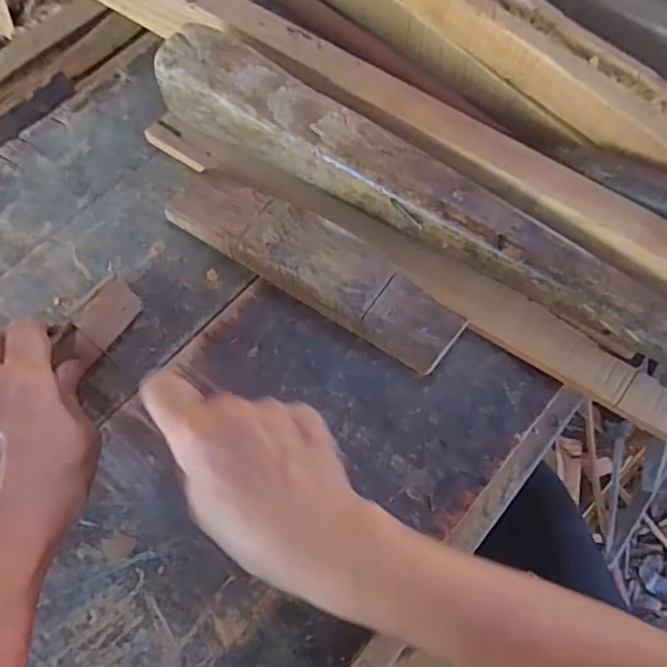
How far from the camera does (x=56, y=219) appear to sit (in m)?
0.422

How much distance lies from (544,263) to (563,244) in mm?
19

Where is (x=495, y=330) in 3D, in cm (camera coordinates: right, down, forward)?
(10.4, -0.2, 36.3)

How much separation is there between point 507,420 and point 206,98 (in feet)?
0.930

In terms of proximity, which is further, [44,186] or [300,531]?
[44,186]

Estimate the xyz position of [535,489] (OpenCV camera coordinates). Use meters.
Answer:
(0.196, 0.152, 0.541)

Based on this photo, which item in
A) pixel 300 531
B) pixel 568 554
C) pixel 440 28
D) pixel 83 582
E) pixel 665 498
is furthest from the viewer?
pixel 665 498

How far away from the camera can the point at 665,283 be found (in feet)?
1.102

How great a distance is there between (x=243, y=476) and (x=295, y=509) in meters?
0.028

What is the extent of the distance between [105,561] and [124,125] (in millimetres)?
315

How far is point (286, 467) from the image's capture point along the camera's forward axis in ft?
0.872

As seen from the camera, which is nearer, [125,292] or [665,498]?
[125,292]

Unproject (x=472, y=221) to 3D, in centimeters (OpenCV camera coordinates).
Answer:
(8.4, -6.6, 34.6)

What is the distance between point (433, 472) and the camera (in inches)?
13.35

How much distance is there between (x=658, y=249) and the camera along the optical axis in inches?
13.28

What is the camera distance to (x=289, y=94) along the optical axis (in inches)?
15.26

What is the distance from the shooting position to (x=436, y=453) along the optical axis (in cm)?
34.3

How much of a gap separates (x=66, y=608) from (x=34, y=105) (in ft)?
1.303

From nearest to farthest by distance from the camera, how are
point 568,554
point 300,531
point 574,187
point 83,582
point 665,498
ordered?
point 300,531 < point 83,582 < point 574,187 < point 568,554 < point 665,498

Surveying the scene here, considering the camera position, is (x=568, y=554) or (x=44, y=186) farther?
(x=568, y=554)

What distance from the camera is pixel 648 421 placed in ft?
1.089

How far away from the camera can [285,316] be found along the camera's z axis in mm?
386

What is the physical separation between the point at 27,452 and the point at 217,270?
6.67 inches
